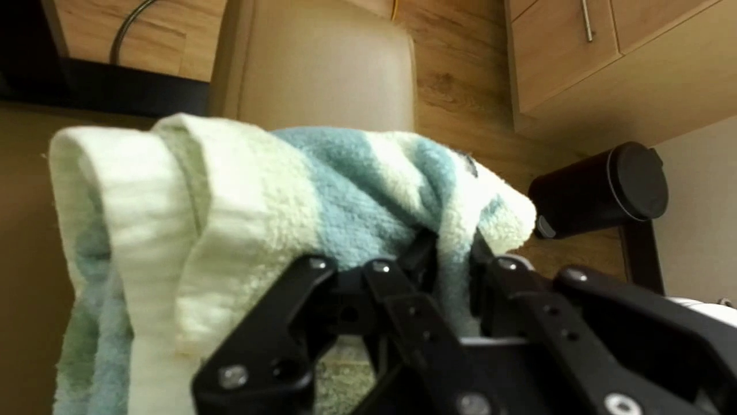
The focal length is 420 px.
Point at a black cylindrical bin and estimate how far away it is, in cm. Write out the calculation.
Pixel: (607, 191)
Endpoints: (590, 157), (605, 227)
Apparent span = sqrt((605 - 590)^2 + (227 - 157)^2) = 72 px
Physical span: about 19.2 cm
Depth = focal length * physical span / apparent span = 420 * 19.2 / 72 = 112.0 cm
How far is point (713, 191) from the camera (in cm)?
123.0
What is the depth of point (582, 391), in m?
0.076
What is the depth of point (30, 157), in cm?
32.6
